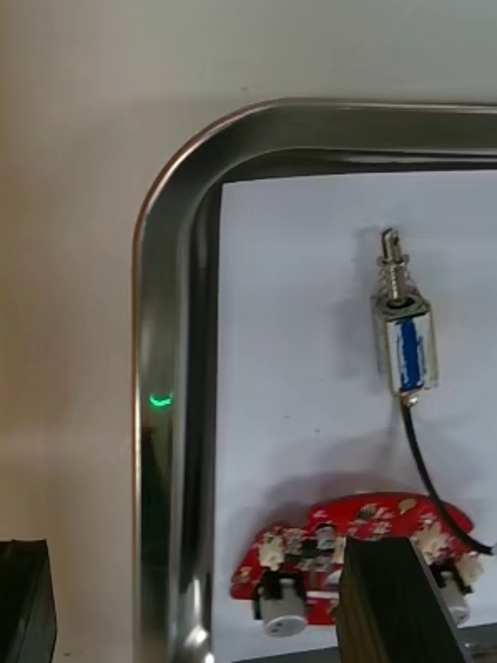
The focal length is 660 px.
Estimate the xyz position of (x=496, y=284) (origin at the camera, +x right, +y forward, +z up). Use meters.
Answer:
(0.080, 0.218, 0.016)

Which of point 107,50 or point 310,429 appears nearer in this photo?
point 107,50

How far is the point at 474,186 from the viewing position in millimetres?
198

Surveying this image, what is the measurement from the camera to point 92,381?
0.213 m

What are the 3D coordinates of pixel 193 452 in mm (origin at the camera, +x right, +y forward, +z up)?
(-19, 223, -40)

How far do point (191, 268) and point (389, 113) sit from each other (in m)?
0.068

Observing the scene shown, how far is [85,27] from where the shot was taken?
158 millimetres

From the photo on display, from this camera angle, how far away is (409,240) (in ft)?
0.667

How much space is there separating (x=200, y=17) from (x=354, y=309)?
0.331 feet

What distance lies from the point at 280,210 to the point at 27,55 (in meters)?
0.081

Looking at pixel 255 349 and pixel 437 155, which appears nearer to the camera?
pixel 437 155

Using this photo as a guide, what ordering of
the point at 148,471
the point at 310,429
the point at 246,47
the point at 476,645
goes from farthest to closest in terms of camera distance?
the point at 476,645, the point at 310,429, the point at 148,471, the point at 246,47

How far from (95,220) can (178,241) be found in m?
0.040

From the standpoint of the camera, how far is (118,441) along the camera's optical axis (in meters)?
0.228

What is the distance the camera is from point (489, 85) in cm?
18.4

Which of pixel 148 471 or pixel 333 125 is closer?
pixel 333 125

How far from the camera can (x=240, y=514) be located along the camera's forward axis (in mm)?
248

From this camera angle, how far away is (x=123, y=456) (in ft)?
0.759

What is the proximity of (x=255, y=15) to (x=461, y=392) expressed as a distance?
0.147 metres

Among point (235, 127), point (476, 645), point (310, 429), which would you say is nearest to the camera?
point (235, 127)

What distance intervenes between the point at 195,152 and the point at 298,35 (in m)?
0.050

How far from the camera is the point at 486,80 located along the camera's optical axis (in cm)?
18.4

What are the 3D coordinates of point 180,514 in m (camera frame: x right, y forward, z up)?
(-0.022, 0.218, -0.058)
